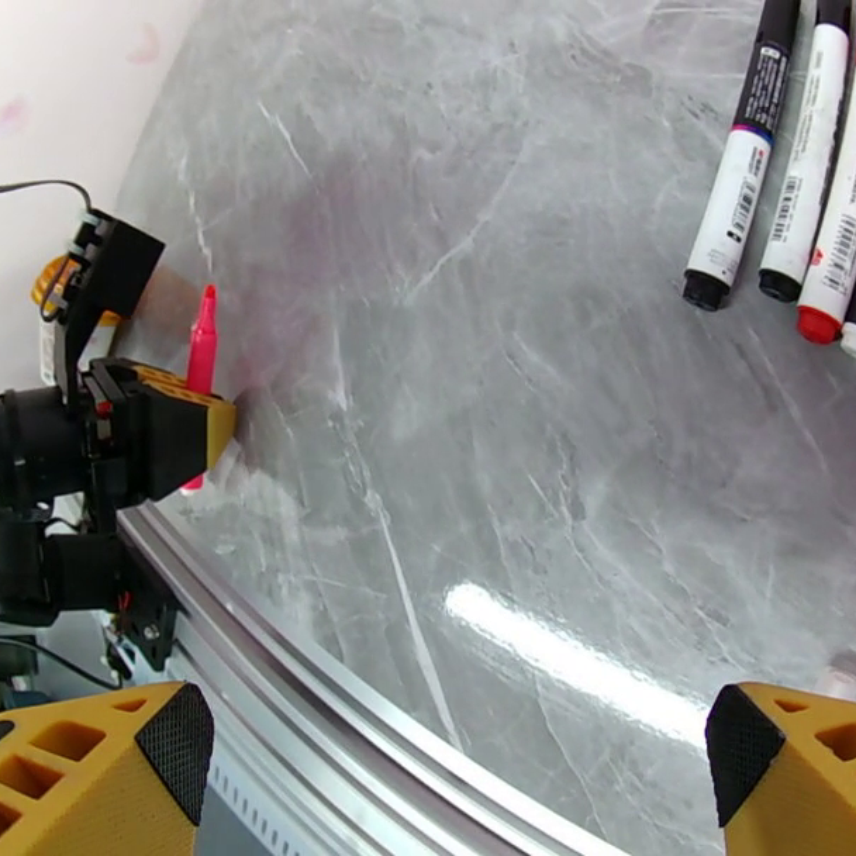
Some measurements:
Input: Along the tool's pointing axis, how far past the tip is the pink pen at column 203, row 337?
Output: 24.3 cm
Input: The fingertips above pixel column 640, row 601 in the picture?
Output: nope
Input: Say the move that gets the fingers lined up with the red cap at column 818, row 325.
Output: 10.5 cm to the right / 4.3 cm up
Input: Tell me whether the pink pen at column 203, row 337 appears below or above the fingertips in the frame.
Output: above
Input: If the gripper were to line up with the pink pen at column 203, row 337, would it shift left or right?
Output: left
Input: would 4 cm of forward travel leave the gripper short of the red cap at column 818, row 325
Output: yep
